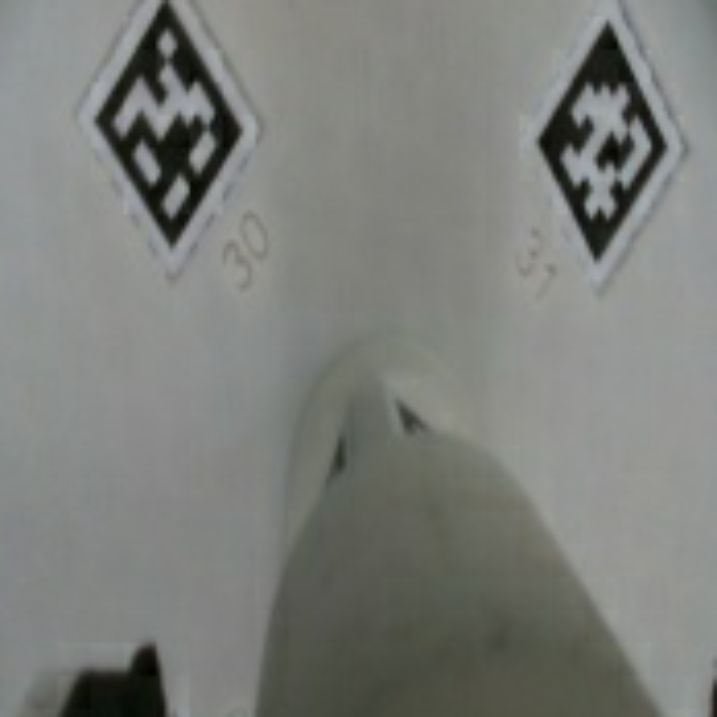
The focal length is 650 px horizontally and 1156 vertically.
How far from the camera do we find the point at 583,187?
0.135 metres

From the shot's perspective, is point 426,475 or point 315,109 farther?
point 315,109

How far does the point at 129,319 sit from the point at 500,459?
79 mm

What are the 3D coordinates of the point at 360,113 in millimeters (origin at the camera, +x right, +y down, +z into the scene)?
(0, -28, 132)

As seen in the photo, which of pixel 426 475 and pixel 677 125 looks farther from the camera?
pixel 677 125

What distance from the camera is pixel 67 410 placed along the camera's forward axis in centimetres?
13.5

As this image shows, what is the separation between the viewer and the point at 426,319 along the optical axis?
13.7cm

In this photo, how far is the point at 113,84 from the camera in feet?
0.424

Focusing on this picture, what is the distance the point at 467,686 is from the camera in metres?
0.047

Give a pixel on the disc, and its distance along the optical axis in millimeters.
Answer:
(381, 166), 133 millimeters

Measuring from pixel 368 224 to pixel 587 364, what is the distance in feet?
0.165

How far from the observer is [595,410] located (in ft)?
0.459

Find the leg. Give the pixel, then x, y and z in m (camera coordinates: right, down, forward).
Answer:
(463,620), at (0.008, 0.012, 0.052)

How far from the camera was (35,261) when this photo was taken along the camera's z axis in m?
0.132

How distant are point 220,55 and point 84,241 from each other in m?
0.034

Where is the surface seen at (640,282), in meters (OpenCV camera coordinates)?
(0.061, -0.009, 0.138)

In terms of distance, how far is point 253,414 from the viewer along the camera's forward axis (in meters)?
0.137
